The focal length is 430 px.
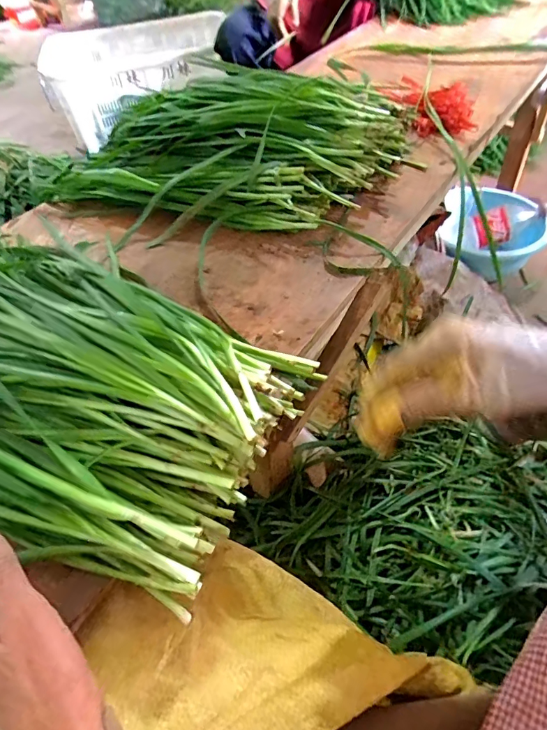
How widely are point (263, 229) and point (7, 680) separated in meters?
0.457

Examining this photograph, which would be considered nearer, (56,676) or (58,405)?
(56,676)

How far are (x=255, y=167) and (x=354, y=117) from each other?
125 millimetres

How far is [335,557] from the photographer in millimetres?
573

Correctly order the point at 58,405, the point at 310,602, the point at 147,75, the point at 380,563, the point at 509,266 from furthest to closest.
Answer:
the point at 147,75 > the point at 509,266 > the point at 380,563 > the point at 310,602 > the point at 58,405

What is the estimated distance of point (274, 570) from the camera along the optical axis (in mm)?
423

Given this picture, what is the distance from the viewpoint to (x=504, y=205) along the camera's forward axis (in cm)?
107.2

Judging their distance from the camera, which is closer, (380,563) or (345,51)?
(380,563)

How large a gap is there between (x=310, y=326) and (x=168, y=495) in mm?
210

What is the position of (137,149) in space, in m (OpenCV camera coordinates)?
(-0.186, -0.295, 0.589)

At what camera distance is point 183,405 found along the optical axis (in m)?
0.264

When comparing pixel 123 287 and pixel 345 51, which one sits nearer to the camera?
pixel 123 287

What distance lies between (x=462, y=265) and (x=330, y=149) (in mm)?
665

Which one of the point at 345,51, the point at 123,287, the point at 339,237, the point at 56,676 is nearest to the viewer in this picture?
the point at 56,676

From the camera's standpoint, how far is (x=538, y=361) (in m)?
0.241

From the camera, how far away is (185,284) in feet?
1.539

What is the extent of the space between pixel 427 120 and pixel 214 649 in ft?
2.291

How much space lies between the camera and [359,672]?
0.299m

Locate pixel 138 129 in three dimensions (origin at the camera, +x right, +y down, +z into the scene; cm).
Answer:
(-18.1, -31.6, 57.8)

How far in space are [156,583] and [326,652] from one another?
0.151 metres

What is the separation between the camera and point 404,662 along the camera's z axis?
317 mm

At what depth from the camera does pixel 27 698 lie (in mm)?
196

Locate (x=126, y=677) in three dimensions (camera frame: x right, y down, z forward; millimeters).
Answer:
(-92, 196, 271)
